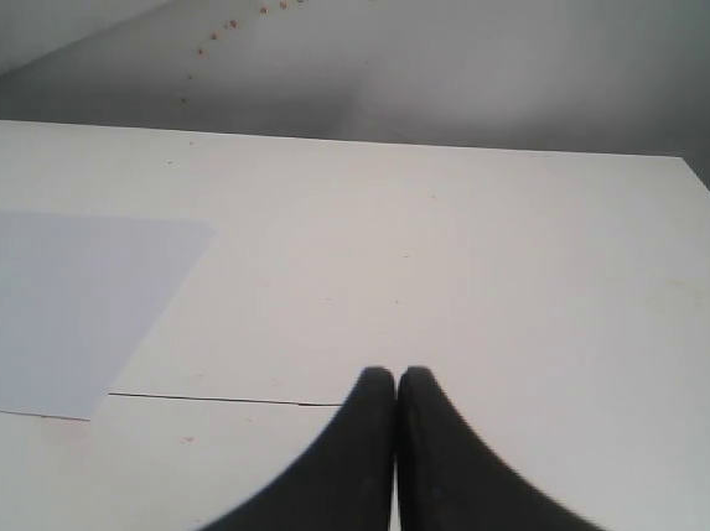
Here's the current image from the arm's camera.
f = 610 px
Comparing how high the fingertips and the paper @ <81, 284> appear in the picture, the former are lower.
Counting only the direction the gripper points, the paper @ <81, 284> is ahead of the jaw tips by 30.8 centimeters.
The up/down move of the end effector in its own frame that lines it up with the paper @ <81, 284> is 8.7 centimeters down.
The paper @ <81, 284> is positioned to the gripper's left.
